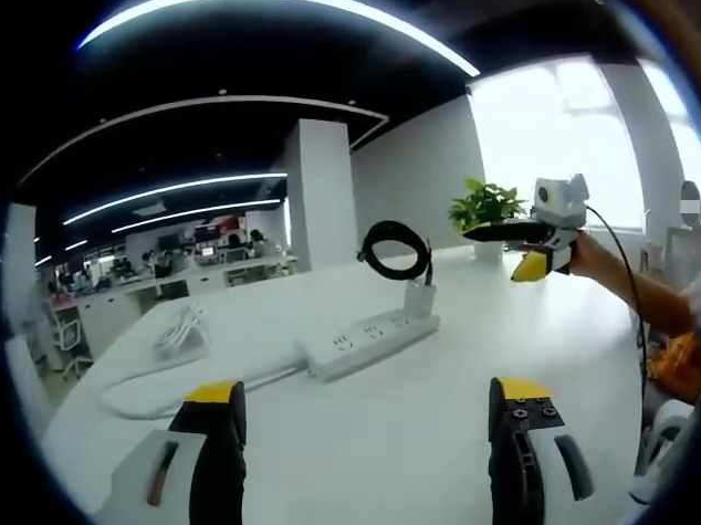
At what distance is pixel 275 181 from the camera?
16.151 ft

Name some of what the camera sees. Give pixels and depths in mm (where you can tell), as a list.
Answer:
- white power strip (362, 342): 264 mm
- potted plant (483, 207): 841 mm
- white desk (439, 439): 129 mm
- black coiled cable (397, 249)
- white charger (419, 297): 316 mm

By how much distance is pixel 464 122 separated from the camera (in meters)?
2.09

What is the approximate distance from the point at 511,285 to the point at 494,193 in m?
0.53

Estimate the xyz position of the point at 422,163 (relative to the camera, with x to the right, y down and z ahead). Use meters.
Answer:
(0.915, -1.292, 2.726)

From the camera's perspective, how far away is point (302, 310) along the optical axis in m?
0.50

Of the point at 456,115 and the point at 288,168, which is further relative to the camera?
the point at 288,168

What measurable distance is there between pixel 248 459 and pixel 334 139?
11.628 feet

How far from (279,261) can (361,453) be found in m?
2.97

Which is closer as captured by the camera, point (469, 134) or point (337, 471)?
point (337, 471)

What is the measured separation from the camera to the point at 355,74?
2.02 m

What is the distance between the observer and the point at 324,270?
3.512 feet

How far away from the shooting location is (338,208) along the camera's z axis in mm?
3205

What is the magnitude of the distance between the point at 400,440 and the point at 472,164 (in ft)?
8.91

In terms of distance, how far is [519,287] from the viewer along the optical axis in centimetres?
45.5

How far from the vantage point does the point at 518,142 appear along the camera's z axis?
5.516 feet

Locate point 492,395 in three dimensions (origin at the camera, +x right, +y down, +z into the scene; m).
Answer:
(0.069, 0.064, 0.085)
